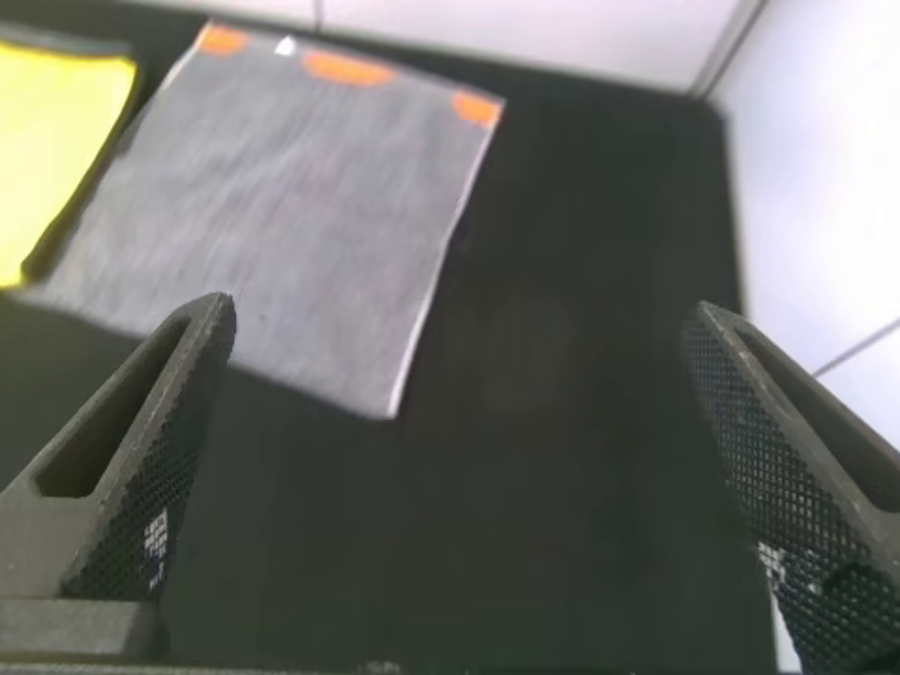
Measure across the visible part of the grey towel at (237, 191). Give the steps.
Actual size ≈ 30.2 cm
Endpoints: (123, 152), (441, 260)
Apparent size = √((441 - 123)² + (260 - 152)²) = 336 px
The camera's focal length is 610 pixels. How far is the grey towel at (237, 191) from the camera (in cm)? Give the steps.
Depth = focal length · actual size / apparent size = 610 · 30.2 / 336 = 54.8 cm
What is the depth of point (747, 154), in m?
0.55
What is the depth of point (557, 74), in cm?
63.6
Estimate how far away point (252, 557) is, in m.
0.40
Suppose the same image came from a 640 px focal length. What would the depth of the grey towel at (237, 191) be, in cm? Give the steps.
Depth = focal length · actual size / apparent size = 640 · 30.2 / 336 = 57.5 cm
